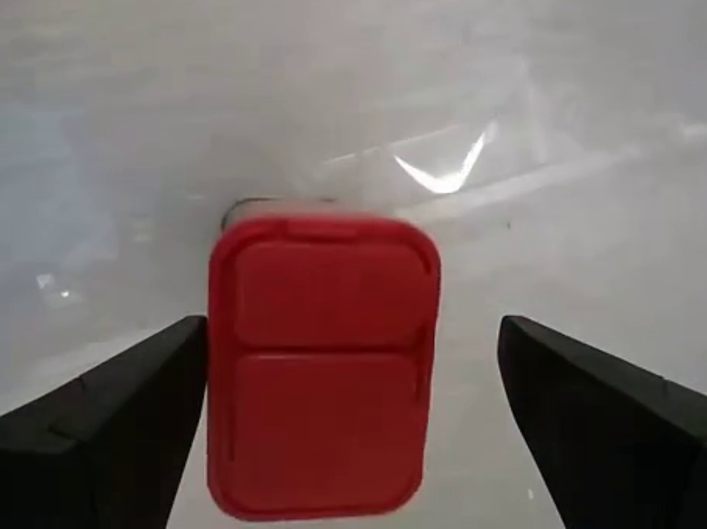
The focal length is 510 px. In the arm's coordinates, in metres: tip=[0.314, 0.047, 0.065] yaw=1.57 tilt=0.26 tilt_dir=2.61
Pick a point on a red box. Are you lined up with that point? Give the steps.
Red box: at (326, 274)
Spot straight below the gripper: (359, 341)
Gap right in the image ≈ -0.009 m
Gap up in the image ≈ 0.017 m
Image right, in the arm's axes = (cos(yaw), sin(yaw)) = (cos(1.57), sin(1.57)) = (0.001, 1.000)
Image up, in the arm's axes = (-sin(yaw), cos(yaw)) = (-1.000, 0.001)
Move = gap right × image right + gap up × image up = -0.009 × (0.001, 1.000) + 0.017 × (-1.000, 0.001) = (-0.017, -0.009) m
Target = tip + move = (0.314, 0.047) + (-0.017, -0.009) = (0.297, 0.038) m
Length of the move = √((-0.017)² + (-0.009)²) = 0.019 m
Lined up (within 0.02 m)? 0.019 < 0.02, so yes
